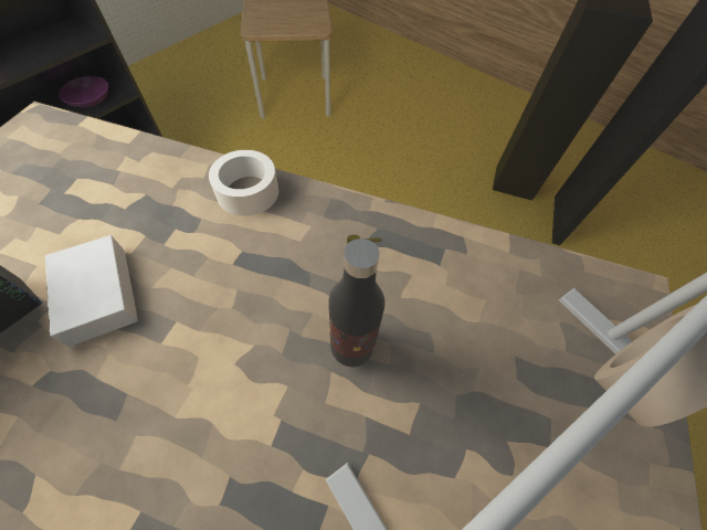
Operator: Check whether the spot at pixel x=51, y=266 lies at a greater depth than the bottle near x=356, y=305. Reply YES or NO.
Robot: YES
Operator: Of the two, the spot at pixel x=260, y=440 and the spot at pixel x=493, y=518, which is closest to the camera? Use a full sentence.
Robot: In this photo, of the spot at pixel x=260, y=440 and the spot at pixel x=493, y=518, the one closer to the camera is the spot at pixel x=493, y=518.
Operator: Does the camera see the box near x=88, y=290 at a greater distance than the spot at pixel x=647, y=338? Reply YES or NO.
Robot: YES
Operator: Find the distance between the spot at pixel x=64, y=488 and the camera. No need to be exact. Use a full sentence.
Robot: The spot at pixel x=64, y=488 lies at roughly 41 cm from the camera.
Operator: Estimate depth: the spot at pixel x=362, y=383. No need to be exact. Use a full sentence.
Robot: Seen from the camera, the spot at pixel x=362, y=383 lies at a depth of 48 cm.
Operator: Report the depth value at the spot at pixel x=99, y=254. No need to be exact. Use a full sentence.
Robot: The distance between the lens and the spot at pixel x=99, y=254 is 52 cm.
